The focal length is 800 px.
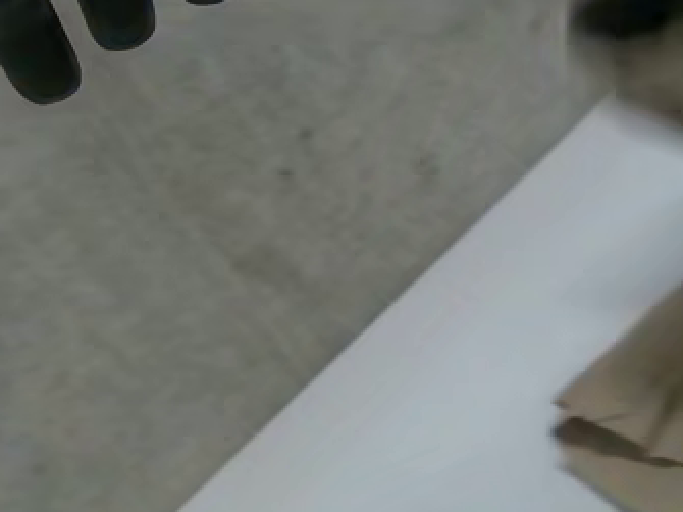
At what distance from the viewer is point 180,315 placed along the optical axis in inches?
26.01

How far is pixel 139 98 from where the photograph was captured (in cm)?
65.9

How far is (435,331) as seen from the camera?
63.4 centimetres

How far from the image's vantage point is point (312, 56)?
0.720 meters

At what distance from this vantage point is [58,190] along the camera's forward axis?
630 mm

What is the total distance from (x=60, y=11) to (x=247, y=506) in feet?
1.352

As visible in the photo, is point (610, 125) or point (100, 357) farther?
point (610, 125)

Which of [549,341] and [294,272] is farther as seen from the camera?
[294,272]

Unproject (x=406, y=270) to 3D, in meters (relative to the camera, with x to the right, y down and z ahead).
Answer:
(0.061, 0.014, 0.742)

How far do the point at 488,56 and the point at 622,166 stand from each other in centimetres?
19.0

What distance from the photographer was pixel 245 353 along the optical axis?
26.74 inches

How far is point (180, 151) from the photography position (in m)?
0.669

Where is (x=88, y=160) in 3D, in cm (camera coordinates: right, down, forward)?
(-20.0, -7.6, 64.0)

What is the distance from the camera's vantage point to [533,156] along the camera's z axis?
80.2 cm

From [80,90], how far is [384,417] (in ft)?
1.148

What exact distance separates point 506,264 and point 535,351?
0.438ft

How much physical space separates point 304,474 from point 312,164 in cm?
27.5

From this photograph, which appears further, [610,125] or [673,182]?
[610,125]

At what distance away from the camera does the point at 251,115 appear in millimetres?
695

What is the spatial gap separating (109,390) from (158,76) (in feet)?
0.848

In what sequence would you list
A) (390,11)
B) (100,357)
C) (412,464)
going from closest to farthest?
1. (412,464)
2. (100,357)
3. (390,11)

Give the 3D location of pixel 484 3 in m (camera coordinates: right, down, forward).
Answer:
(0.141, -0.250, 0.794)

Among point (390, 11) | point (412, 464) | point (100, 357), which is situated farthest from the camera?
point (390, 11)
